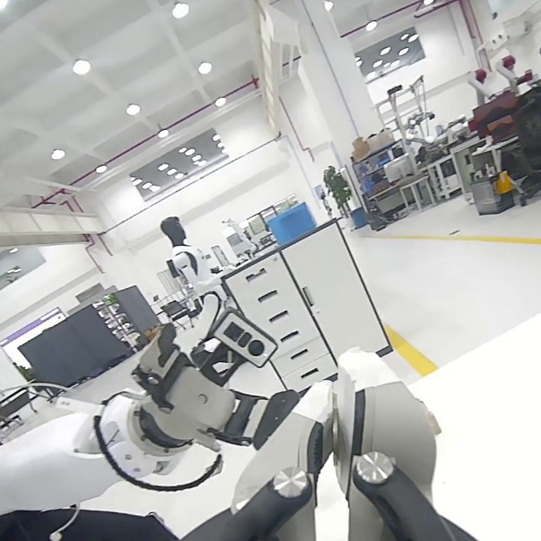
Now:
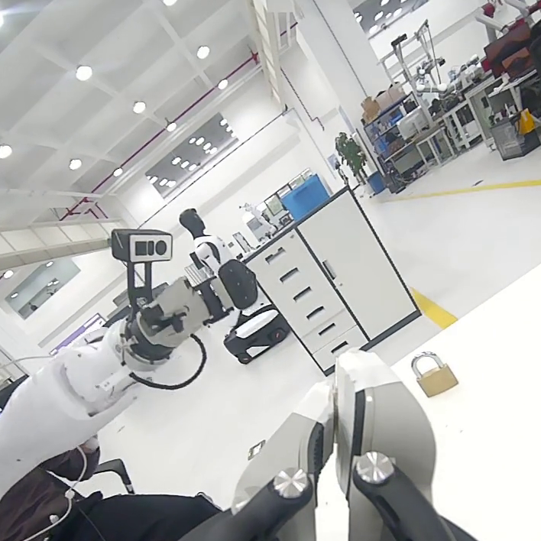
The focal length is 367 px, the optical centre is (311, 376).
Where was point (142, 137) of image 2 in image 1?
[131, 138]
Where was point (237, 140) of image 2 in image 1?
[227, 156]
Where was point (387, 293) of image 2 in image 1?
[361, 326]
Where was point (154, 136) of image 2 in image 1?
[144, 140]
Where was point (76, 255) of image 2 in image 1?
[44, 245]
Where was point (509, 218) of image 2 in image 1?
[480, 269]
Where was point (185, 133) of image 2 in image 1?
[176, 142]
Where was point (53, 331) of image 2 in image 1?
[7, 320]
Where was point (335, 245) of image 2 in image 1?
[316, 273]
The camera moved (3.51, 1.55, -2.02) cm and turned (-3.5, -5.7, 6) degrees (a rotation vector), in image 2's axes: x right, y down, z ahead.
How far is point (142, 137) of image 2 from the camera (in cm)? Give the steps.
In image 1: (131, 138)
Lens distortion: too large to triangulate
Depth ≈ 553.9 cm
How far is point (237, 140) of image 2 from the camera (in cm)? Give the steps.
In image 1: (227, 156)
Lens distortion: small
Corrected for the turn = (227, 156) rotated by (3.5, 5.7, -6) degrees = (238, 138)
Parallax in y = 138 − 140 = -2 px, too small to triangulate
Depth ≈ 579.5 cm
